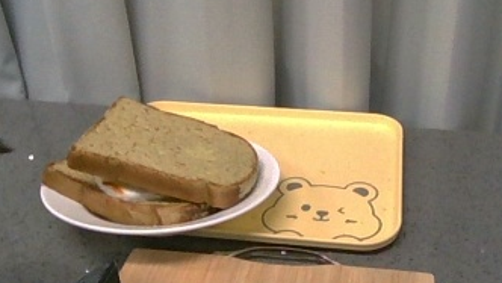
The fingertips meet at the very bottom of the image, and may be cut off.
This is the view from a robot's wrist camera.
How far am I from the round white plate seen at <226, 212>, measured at the fingertips?
(A) 0.66 m
(B) 1.13 m
(C) 0.22 m
(D) 0.38 m
Answer: D
